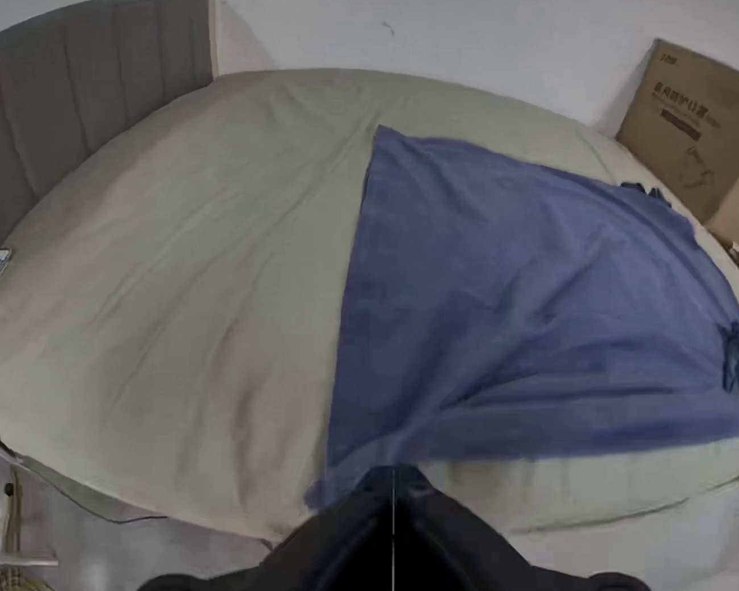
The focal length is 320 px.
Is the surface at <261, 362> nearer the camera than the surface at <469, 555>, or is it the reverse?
The surface at <469, 555>
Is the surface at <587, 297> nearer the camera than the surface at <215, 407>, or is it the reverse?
The surface at <215, 407>
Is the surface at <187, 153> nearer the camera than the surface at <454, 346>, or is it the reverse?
The surface at <454, 346>
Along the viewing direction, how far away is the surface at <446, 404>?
18.9 centimeters
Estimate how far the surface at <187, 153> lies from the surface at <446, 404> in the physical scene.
48.6 centimeters
